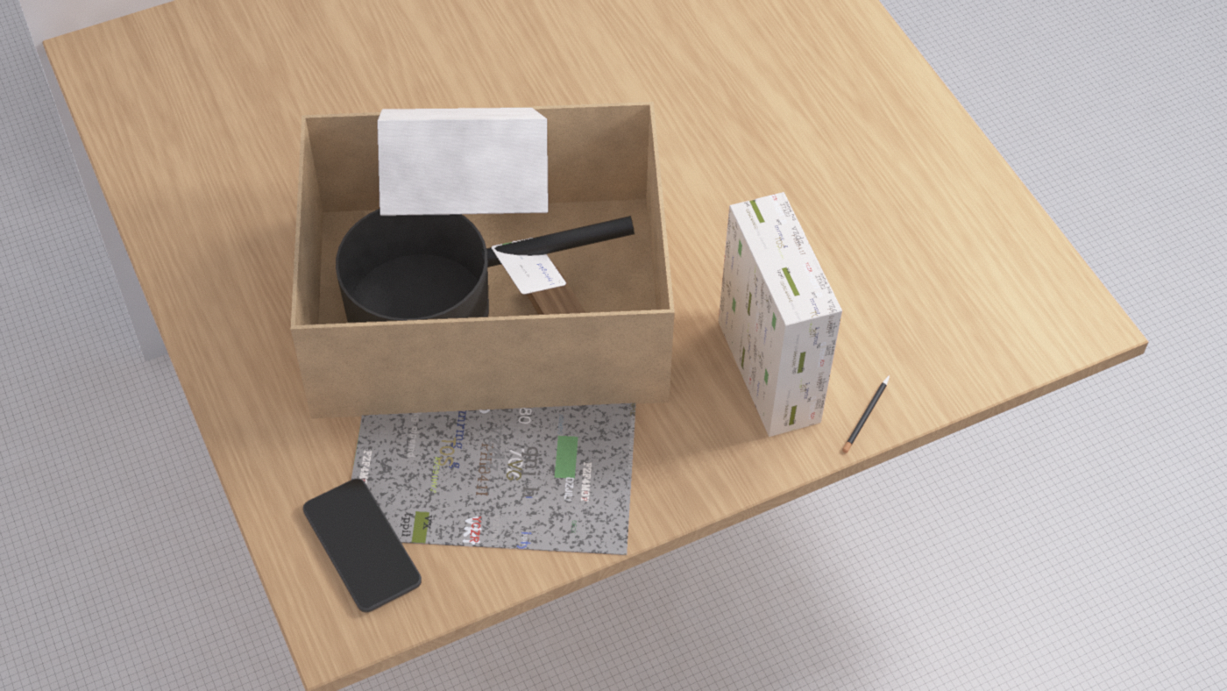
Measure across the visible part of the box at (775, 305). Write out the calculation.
Real size ~ 25.4 cm
Endpoints: (731, 205), (822, 412)
Size in the image = sqrt((822 - 731)**2 + (412 - 205)**2) = 226 px
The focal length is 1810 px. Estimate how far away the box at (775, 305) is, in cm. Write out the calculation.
Depth = focal length * real size / size in the image = 1810 * 25.4 / 226 = 203.4 cm
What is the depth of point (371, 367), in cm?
194.9
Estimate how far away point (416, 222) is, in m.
2.10
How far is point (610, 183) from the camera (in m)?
2.18
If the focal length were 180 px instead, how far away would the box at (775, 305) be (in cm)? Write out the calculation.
Depth = focal length * real size / size in the image = 180 * 25.4 / 226 = 20.2 cm
